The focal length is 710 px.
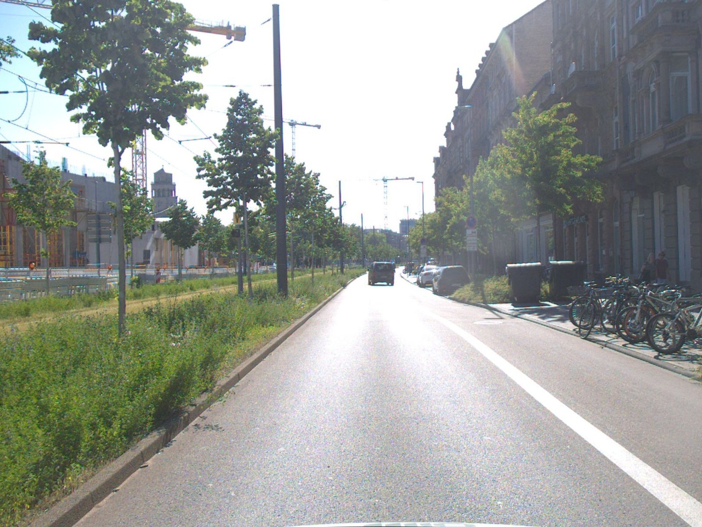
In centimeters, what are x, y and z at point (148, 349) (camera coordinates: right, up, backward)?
(-214, -87, -761)

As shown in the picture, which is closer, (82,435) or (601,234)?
(82,435)

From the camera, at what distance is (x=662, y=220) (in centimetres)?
2764

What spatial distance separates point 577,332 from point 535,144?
47.9ft

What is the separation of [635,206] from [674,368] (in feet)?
70.4

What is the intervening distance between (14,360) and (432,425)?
4.00 metres

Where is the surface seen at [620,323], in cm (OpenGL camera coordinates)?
(513, -108, -1329)

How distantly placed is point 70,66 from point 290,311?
37.9 ft

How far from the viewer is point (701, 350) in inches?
462

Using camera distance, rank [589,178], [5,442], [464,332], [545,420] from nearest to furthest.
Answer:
[5,442], [545,420], [464,332], [589,178]

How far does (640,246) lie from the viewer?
29935 mm

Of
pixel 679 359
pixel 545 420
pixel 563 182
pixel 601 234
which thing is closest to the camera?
pixel 545 420

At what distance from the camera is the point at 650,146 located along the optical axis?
82.0 ft

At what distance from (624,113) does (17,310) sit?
2529cm

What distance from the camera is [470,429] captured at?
6.79m

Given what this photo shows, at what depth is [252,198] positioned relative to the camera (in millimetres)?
18537

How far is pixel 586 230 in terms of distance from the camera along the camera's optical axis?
37.5m

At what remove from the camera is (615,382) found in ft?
30.3

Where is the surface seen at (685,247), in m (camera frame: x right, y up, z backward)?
(12.25, 0.54, -25.44)

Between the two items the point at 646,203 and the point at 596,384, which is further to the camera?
the point at 646,203

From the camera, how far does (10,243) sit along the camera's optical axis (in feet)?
242

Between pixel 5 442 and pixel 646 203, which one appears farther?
pixel 646 203

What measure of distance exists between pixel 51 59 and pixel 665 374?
9109 mm
